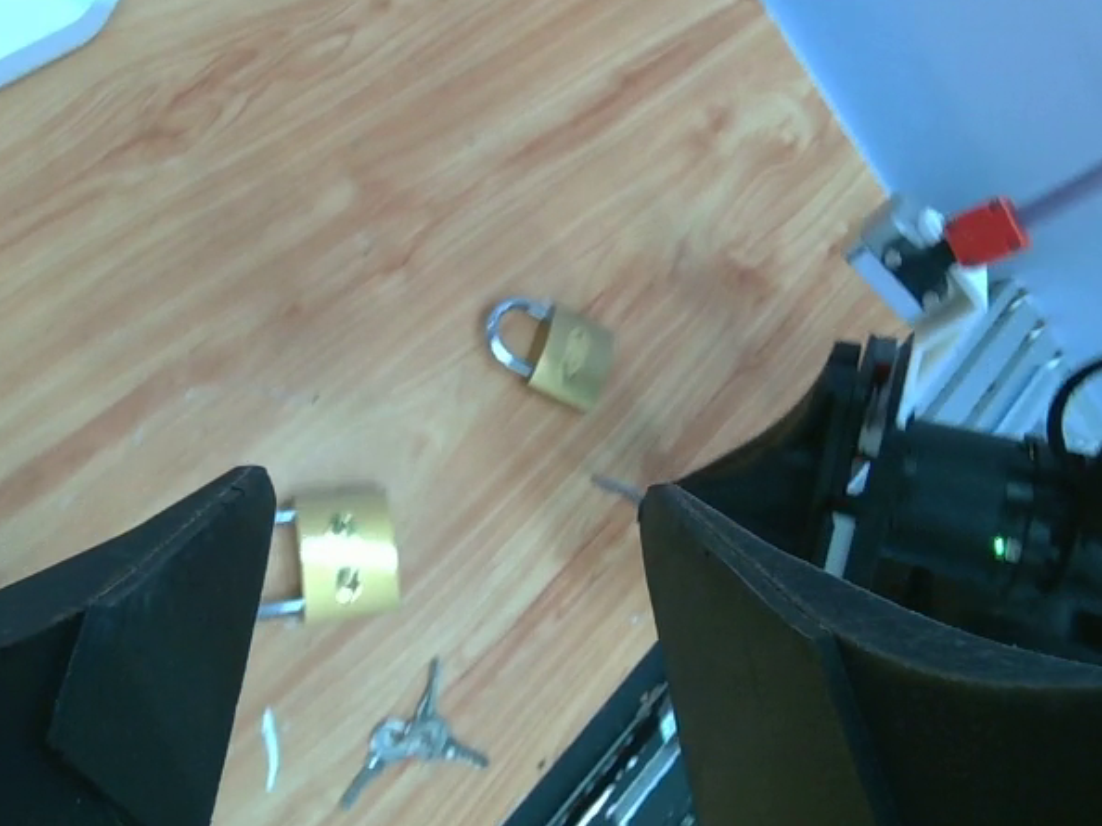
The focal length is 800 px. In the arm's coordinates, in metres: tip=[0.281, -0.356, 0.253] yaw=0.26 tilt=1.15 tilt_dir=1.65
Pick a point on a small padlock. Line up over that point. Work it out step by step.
Small padlock: at (344, 526)
Where the gripper would land: (253, 547)
Error right in the image ≈ 0.038 m
Error up in the image ≈ 0.011 m
Image right, in the arm's axes = (cos(yaw), sin(yaw)) = (cos(0.26), sin(0.26)) = (0.966, 0.257)
Image up, in the arm's axes = (-sin(yaw), cos(yaw)) = (-0.257, 0.966)
Move = error right × image right + error up × image up = 0.038 × (0.966, 0.257) + 0.011 × (-0.257, 0.966) = (0.034, 0.020) m
New position = tip + move = (0.281, -0.356) + (0.034, 0.020) = (0.315, -0.336) m
Distance to move = √(0.034² + 0.020²) = 0.039 m
Lined up to begin with (within 0.02 m)? 0.039 ≥ 0.02, so no
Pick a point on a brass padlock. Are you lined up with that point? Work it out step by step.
Brass padlock: at (568, 361)
Where the gripper would land: (253, 547)
Error right in the image ≈ 0.155 m
Error up in the image ≈ 0.104 m
Image right, in the arm's axes = (cos(yaw), sin(yaw)) = (cos(0.26), sin(0.26)) = (0.966, 0.257)
Image up, in the arm's axes = (-sin(yaw), cos(yaw)) = (-0.257, 0.966)
Move = error right × image right + error up × image up = 0.155 × (0.966, 0.257) + 0.104 × (-0.257, 0.966) = (0.123, 0.140) m
New position = tip + move = (0.281, -0.356) + (0.123, 0.140) = (0.404, -0.216) m
Distance to move = √(0.123² + 0.140²) = 0.186 m
Lined up (within 0.02 m)? 0.186 ≥ 0.02, so no
